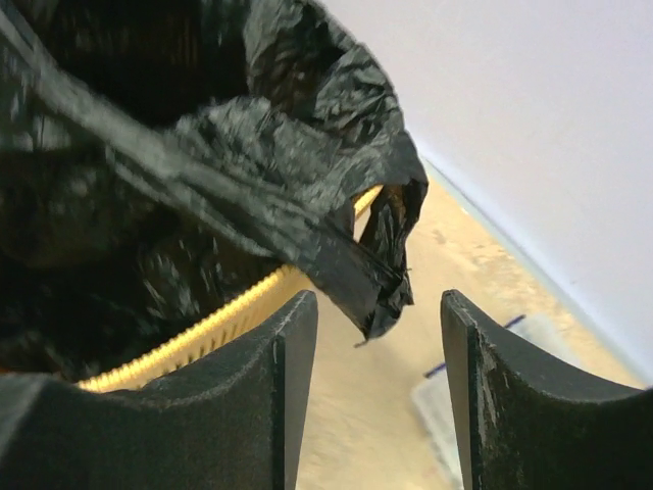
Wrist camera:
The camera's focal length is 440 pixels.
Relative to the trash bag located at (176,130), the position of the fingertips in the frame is lower.
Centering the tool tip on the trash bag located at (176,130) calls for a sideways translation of 0.074 m to the left.
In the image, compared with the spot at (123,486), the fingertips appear higher.
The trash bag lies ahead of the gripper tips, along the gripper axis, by 0.060 m.
